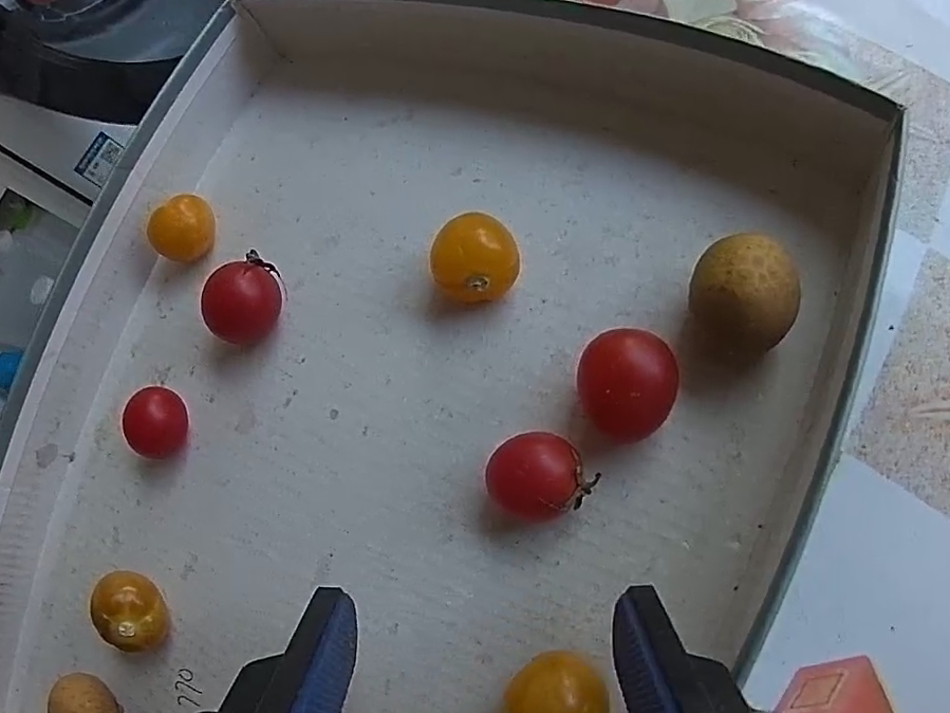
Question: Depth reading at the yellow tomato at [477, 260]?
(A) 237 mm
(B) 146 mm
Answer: B

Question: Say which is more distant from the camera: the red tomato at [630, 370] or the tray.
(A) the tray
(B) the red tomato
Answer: A

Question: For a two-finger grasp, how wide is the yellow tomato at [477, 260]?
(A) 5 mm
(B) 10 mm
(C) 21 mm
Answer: C

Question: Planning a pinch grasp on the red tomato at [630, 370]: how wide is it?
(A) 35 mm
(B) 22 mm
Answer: B

